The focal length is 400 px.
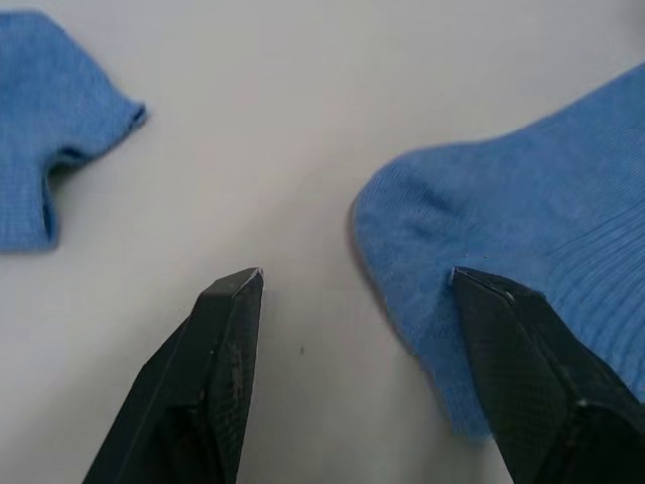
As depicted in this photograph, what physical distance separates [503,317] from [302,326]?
0.049 metres

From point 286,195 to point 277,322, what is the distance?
0.040 m

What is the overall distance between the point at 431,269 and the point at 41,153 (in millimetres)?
110

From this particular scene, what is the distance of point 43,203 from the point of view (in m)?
0.100

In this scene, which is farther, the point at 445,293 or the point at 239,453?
the point at 445,293

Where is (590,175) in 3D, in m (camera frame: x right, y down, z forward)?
(0.087, -0.021, 0.126)

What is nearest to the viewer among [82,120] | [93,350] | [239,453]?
[239,453]

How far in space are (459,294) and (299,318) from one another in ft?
0.131

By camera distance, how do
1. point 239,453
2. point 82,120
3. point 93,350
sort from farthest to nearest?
1. point 82,120
2. point 93,350
3. point 239,453

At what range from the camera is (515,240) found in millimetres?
107

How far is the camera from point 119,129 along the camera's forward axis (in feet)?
0.410

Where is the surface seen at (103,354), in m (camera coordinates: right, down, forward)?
(-0.051, 0.027, 0.093)

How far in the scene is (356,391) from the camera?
0.315 feet

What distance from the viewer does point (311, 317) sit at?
104mm

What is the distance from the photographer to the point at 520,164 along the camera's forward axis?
124 mm

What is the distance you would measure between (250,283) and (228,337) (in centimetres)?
1.7

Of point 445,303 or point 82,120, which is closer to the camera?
point 445,303

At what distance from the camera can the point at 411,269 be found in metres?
0.098

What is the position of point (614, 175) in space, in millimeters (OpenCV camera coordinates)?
(97, -21, 129)

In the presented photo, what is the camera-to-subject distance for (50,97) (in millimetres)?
126

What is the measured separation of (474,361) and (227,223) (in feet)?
0.242

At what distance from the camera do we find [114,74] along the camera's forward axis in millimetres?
144
